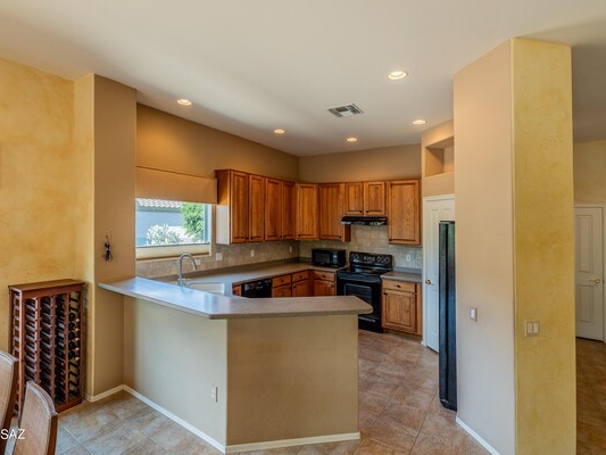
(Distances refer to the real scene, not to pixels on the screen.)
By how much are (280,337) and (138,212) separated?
2.43 meters

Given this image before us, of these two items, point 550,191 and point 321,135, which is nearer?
point 550,191

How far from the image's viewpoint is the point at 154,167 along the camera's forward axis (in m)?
3.75

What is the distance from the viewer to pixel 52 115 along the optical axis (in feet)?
9.47

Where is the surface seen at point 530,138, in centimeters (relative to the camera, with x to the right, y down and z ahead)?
(156, -61, 226)

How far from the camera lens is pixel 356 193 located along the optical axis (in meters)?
5.49

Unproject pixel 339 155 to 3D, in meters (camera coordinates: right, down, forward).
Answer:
(0.67, -1.34, 6.00)

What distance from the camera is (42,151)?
2.82 meters

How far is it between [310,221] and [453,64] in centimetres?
359

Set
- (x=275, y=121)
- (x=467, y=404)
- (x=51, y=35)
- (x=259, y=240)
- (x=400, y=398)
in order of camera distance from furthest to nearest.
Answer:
(x=259, y=240) → (x=275, y=121) → (x=400, y=398) → (x=467, y=404) → (x=51, y=35)

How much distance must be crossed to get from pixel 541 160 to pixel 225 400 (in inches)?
110

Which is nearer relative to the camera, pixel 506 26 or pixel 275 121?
pixel 506 26

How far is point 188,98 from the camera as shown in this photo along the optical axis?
11.1ft

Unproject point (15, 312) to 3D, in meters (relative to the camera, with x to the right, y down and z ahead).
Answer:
(-2.40, 0.71, 2.64)

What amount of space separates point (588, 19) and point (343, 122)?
96.9 inches

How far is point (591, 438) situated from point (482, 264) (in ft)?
5.54

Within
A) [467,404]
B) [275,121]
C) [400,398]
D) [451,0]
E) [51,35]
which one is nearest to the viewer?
[451,0]

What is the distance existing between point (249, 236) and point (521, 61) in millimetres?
3640

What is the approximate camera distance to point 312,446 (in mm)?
2385

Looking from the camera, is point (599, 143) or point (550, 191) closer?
point (550, 191)

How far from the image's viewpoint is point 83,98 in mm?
2932

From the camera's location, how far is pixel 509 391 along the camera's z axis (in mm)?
2261

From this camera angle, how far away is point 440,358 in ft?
10.2
